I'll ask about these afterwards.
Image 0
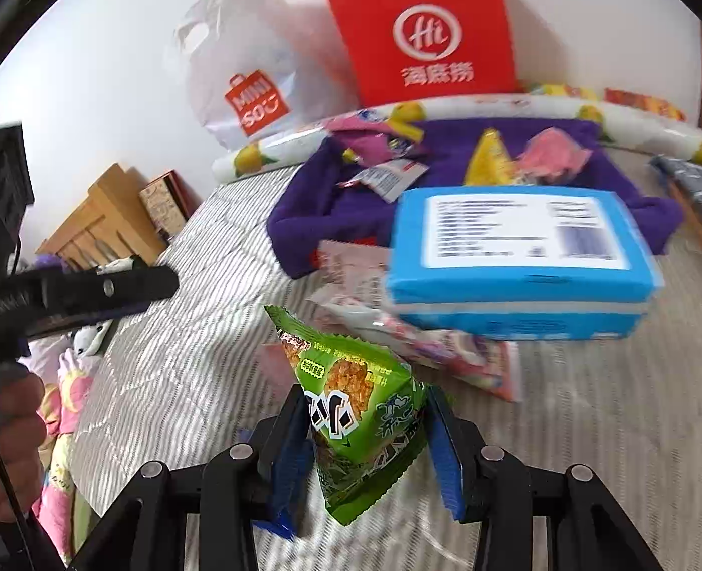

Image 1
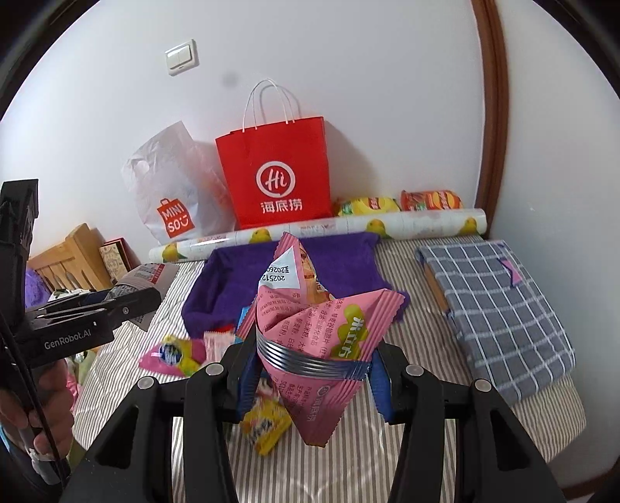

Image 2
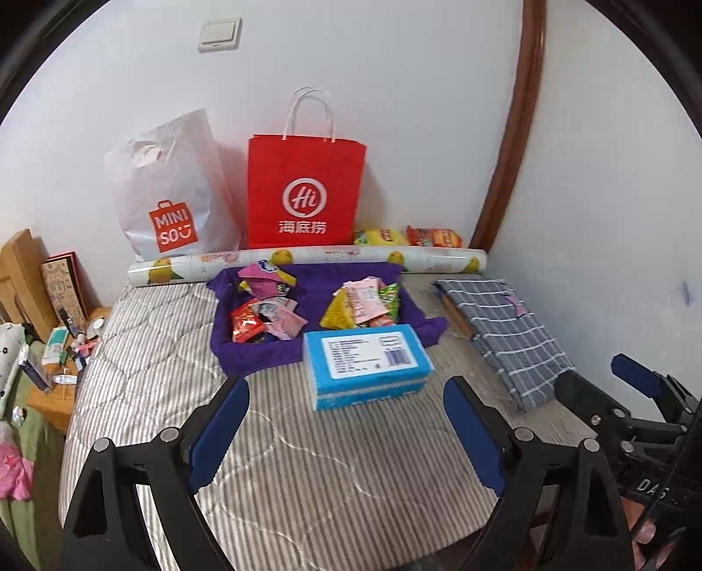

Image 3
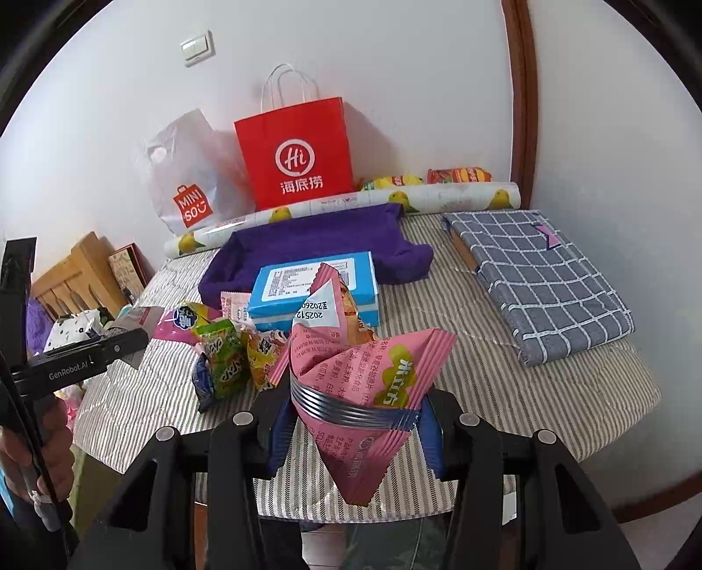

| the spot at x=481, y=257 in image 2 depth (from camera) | 670mm |
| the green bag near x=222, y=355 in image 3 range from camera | 258mm |
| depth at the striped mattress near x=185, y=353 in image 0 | 248mm |
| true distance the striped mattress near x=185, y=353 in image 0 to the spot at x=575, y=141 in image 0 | 466mm |
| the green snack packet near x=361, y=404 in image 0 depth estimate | 86mm |
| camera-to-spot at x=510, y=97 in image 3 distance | 484mm |
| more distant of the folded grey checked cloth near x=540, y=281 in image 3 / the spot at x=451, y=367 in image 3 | The folded grey checked cloth near x=540, y=281 in image 3 |
